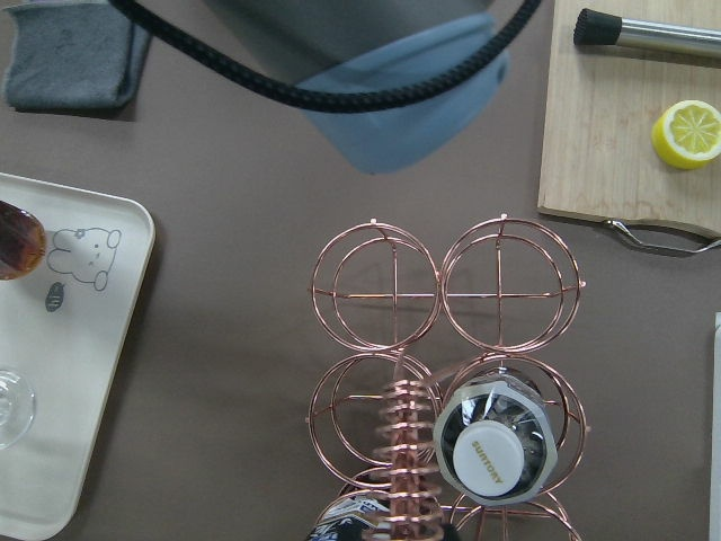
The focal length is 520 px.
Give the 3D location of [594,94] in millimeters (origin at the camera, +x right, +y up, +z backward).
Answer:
(229, 176, -514)

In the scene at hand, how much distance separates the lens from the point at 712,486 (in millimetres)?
447

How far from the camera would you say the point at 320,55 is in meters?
0.175

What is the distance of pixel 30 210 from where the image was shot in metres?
0.503

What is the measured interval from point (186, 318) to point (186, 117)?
20.0 centimetres

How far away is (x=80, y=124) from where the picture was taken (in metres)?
0.521

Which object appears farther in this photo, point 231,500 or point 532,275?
point 532,275

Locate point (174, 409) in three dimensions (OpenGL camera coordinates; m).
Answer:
(-0.166, -0.121, -0.466)

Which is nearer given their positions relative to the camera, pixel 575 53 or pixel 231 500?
pixel 231 500

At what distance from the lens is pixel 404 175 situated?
50.7cm

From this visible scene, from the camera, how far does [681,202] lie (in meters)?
0.489

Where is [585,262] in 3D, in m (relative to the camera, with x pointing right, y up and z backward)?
(0.209, 0.011, -0.489)

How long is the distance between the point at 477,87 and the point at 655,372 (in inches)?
15.37

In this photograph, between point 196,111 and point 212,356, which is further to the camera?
point 196,111

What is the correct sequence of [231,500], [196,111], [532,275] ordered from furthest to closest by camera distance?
[196,111]
[532,275]
[231,500]

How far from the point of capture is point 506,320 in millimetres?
478

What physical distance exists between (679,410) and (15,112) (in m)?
0.693

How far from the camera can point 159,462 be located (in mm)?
458

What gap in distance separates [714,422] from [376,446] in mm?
296

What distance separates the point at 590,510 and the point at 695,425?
12.0cm

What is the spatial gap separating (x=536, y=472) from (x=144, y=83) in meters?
0.498

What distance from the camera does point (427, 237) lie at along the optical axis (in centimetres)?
49.4

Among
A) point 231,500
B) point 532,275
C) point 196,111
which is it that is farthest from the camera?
point 196,111
